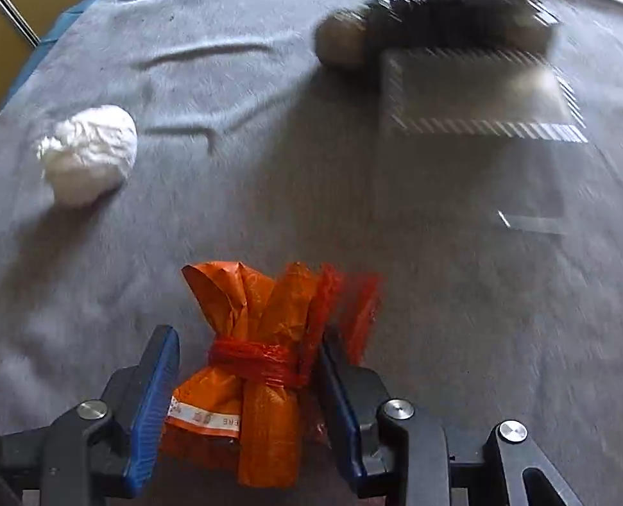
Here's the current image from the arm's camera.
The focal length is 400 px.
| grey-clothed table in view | Yes |
